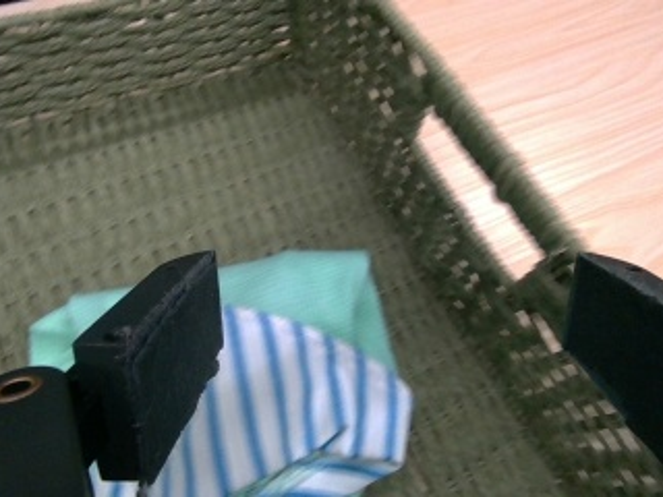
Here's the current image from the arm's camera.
In terms of distance to the camera, which is greater: the surface at (531, 469) or the surface at (77, 108)?

surface at (77, 108)

By what amount is the surface at (100, 210) deeper than the surface at (239, 390) in centimeters? A rough figure will do. Just the number.

8

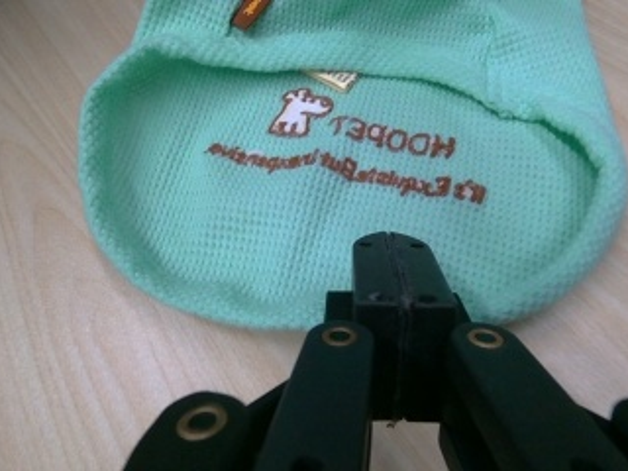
In terms of distance to the camera, which is greater: the surface at (536, 212) or the surface at (314, 63)?

surface at (314, 63)

By what amount is the surface at (87, 50) deeper than the surface at (473, 273) in centimeters? A rough figure will do. Just the number.

9

